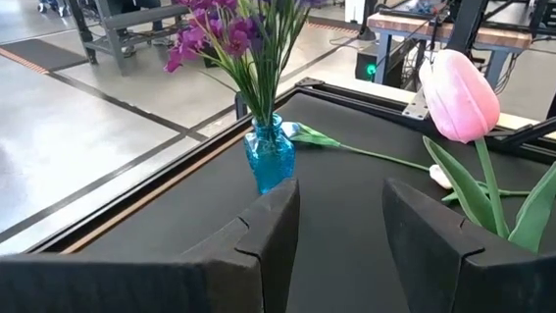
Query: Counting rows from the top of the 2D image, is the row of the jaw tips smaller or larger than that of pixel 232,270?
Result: smaller
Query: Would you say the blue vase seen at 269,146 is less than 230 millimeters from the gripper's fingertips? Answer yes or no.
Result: no
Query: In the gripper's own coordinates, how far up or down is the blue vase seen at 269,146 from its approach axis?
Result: down 118 millimeters
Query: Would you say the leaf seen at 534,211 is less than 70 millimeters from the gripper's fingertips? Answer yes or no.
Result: no
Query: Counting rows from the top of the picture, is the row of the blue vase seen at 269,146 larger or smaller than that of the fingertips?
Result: smaller
